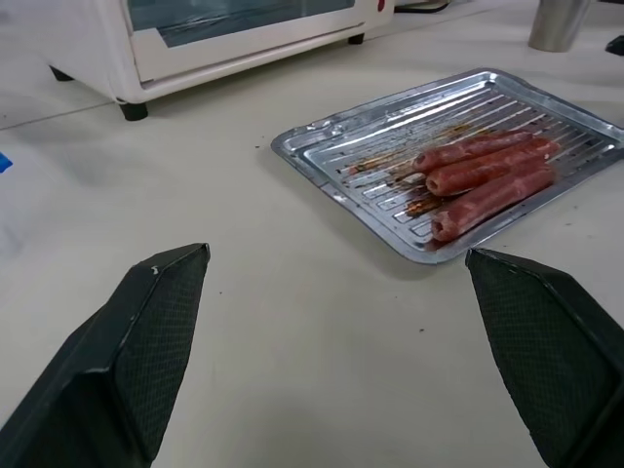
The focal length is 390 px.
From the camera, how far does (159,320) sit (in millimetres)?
70

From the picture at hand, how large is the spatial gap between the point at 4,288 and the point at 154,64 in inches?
6.37

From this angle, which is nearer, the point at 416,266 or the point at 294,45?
the point at 416,266

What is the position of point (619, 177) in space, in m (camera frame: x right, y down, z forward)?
(0.178, -0.033, 0.216)

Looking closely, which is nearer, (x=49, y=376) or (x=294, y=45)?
(x=49, y=376)

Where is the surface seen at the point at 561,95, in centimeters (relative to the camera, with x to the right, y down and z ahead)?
(20.6, -11.5, 31.1)

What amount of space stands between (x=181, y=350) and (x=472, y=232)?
143mm

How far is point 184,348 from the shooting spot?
84 mm

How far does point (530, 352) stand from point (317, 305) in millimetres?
87

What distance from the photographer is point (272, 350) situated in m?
0.134

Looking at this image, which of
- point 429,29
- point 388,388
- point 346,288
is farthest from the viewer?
point 429,29

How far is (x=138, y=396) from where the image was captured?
63 millimetres

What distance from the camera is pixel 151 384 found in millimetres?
67

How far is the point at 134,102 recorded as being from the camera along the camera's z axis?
0.834ft

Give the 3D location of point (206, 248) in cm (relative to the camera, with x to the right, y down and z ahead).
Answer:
(-2.7, 0.4, 10.0)

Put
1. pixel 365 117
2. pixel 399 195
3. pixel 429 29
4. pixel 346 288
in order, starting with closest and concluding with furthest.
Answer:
pixel 346 288 < pixel 399 195 < pixel 365 117 < pixel 429 29

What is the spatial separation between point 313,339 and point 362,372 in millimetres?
21

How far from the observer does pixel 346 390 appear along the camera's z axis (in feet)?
0.406

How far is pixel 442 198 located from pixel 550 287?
13.9cm

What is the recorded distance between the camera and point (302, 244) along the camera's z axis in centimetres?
17.8

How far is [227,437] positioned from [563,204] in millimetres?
194

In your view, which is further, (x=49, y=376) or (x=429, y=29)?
(x=429, y=29)

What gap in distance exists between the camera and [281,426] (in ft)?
0.367
